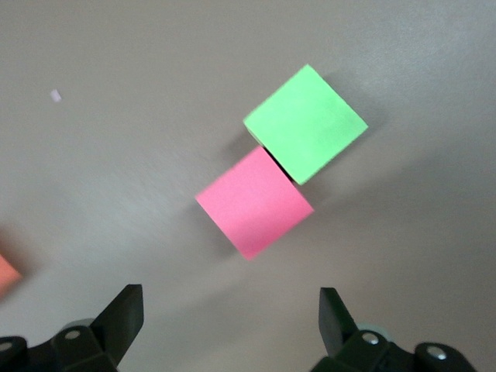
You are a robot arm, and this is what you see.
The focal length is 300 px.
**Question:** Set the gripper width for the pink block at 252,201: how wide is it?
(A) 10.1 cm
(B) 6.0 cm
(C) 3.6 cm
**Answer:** B

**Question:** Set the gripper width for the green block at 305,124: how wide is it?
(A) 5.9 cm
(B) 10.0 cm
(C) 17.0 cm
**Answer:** A

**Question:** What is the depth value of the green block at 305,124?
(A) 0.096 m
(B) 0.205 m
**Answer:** B

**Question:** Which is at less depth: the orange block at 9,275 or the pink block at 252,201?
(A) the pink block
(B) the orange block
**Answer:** A

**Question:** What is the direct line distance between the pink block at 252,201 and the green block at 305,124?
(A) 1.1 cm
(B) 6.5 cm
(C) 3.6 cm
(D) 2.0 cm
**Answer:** B

